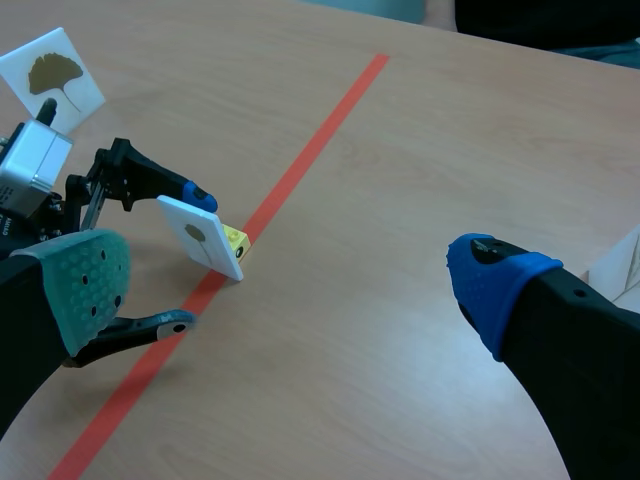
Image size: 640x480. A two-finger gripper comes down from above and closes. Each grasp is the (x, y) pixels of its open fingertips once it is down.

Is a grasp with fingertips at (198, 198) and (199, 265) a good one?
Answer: Yes

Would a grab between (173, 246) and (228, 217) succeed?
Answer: Yes

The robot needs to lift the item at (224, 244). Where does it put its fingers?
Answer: [[168, 252], [226, 210]]

